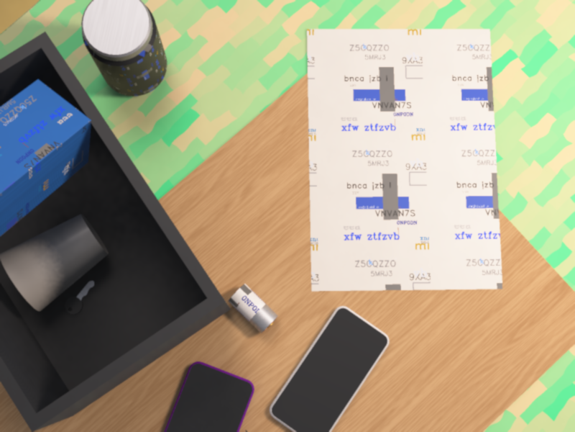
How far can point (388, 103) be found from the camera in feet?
3.230

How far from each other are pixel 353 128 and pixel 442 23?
6.41 inches

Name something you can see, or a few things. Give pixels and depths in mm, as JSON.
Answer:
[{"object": "jar", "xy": [124, 45], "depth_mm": 849}, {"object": "phone", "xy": [330, 374], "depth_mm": 931}]

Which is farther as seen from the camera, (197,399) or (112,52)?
(197,399)

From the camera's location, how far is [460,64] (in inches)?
39.14

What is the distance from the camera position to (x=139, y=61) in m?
0.872

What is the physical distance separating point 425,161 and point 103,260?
0.370 metres

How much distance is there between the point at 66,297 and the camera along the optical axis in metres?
0.938

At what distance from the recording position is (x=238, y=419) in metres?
0.920

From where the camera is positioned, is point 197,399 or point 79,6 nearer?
point 197,399

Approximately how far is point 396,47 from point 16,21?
1.412ft

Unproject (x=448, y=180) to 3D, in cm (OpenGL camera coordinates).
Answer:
(18.0, 4.0, -97.4)

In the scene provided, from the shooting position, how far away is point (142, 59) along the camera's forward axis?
872 millimetres

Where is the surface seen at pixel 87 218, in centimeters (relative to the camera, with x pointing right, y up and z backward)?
(-21.8, -0.3, -95.1)

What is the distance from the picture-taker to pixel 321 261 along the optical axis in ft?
3.136

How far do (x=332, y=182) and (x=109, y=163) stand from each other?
247 millimetres

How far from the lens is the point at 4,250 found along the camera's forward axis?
0.943m

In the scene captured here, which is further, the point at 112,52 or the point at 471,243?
the point at 471,243
